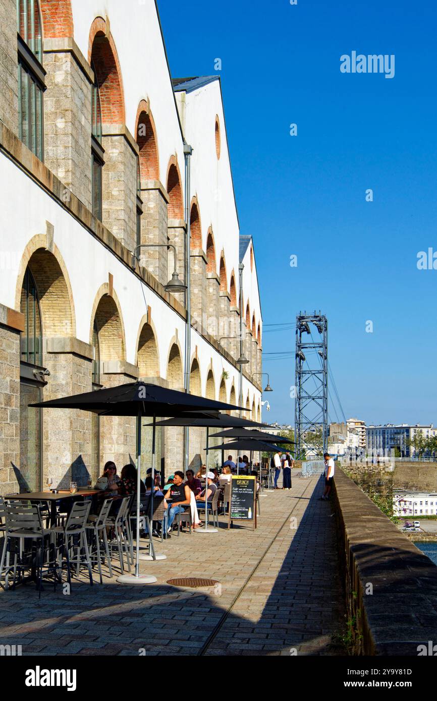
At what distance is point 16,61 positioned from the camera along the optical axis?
37.5 feet

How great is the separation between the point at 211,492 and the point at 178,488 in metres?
3.75

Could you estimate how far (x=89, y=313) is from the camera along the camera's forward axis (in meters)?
14.9

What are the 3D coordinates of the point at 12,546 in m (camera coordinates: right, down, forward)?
(-2.45, 2.34, 9.33)

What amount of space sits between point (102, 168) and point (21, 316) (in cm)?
757

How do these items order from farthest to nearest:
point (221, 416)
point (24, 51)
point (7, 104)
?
point (221, 416)
point (24, 51)
point (7, 104)

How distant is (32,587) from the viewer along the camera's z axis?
8961 millimetres

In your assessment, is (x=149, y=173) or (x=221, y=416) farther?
(x=149, y=173)

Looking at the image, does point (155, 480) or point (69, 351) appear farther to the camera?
point (155, 480)

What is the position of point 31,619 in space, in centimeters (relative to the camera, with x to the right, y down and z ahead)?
(-170, 244, 710)

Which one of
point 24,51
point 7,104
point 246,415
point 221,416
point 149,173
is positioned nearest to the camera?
point 7,104

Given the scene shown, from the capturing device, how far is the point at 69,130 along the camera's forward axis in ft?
45.4

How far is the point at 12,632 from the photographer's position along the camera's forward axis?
652 cm

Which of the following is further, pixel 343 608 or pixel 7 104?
pixel 7 104

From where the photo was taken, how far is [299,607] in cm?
791

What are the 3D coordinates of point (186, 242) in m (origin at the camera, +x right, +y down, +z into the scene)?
(-1.08, -3.64, 26.48)

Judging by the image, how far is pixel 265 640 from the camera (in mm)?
6430

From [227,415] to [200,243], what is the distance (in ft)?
46.7

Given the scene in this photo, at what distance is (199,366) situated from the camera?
2916 cm

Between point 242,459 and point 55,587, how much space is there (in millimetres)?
19659

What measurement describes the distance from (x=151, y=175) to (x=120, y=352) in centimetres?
659

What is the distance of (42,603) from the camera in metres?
7.92

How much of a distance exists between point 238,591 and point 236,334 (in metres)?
35.0
